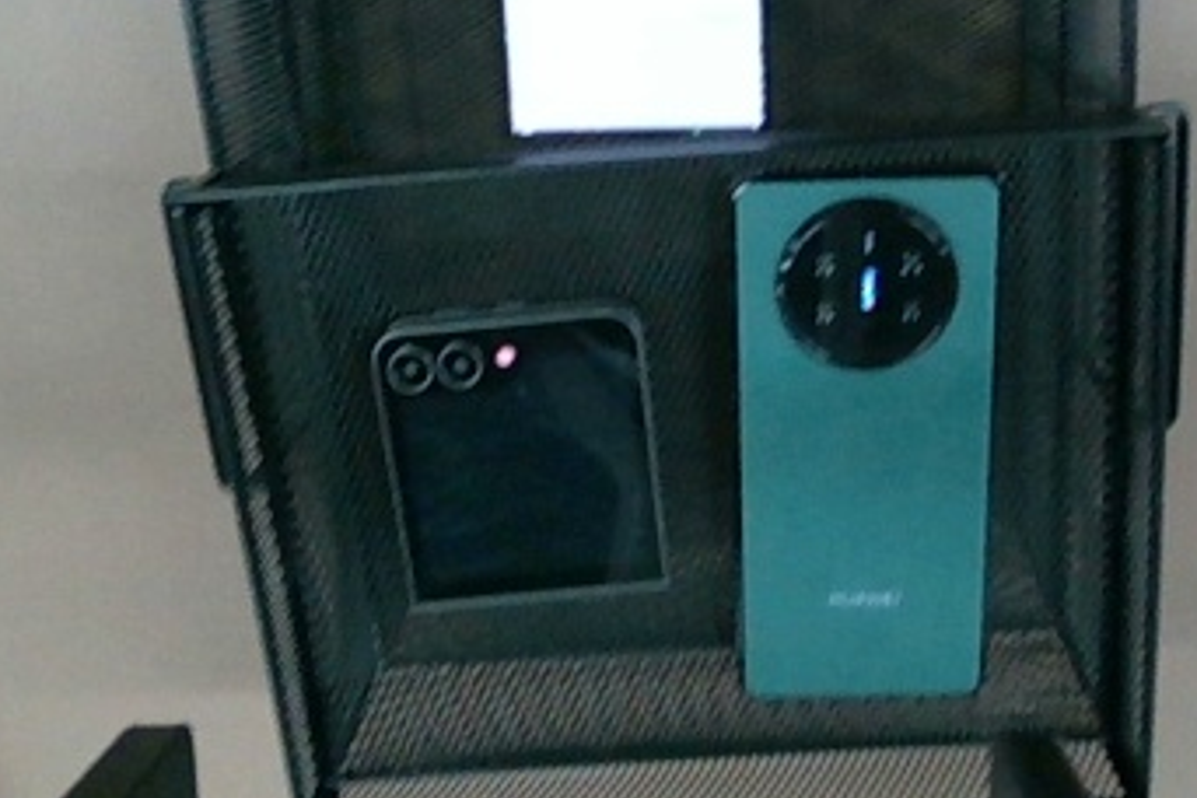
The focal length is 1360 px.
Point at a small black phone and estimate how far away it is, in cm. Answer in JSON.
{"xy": [519, 435], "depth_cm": 36.8}
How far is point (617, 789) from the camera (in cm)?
40.6
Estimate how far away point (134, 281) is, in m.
0.50
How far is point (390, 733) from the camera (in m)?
0.43
